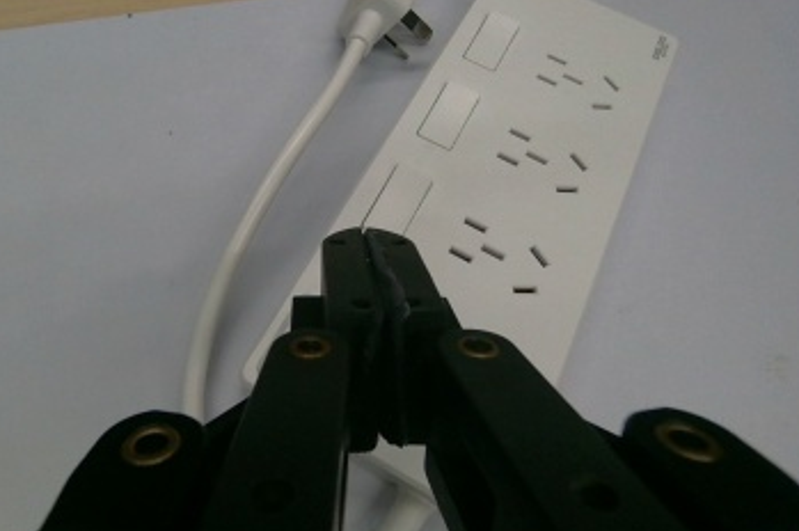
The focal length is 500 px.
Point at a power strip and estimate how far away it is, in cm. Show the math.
Pixel: (495, 181)
Endpoints: (419, 90), (616, 212)
Apparent size = √((616 − 419)² + (212 − 90)²) = 232 px
True size ≈ 8.4 cm
Depth = focal length × true size ÷ apparent size = 500 × 8.4 ÷ 232 = 18.1 cm
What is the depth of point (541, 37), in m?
0.20
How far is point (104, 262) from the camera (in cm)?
18.0
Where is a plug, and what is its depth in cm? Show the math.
Pixel: (367, 14)
Endpoints: (339, 26), (429, 26)
Apparent size = 429 − 339 = 90 px
True size ≈ 4.0 cm
Depth = focal length × true size ÷ apparent size = 500 × 4.0 ÷ 90 = 22.2 cm
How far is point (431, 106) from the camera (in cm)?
18.8
